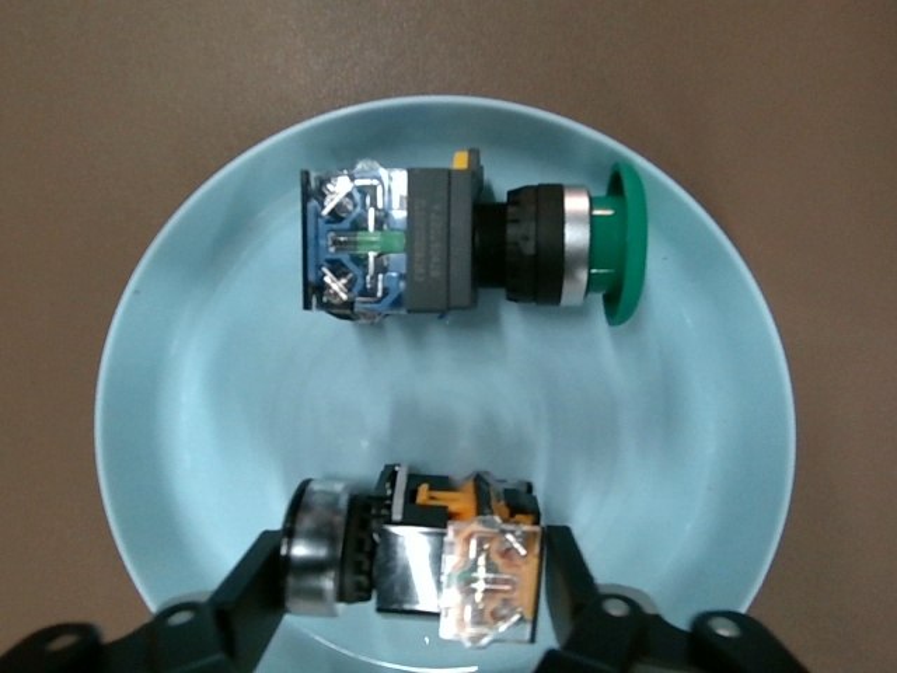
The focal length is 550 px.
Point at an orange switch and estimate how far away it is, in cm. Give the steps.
Pixel: (446, 498)
Edge pixels: (415, 500), (475, 500)
Apparent span = 475 - 415 = 60 px
Physical span ≈ 1.7 cm
Distance = focal length * physical span / apparent span = 550 * 1.7 / 60 = 15.6 cm
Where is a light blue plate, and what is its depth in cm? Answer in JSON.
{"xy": [212, 419], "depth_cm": 16.3}
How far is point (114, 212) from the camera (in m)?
0.16
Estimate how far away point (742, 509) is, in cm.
14.8
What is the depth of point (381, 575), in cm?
13.6
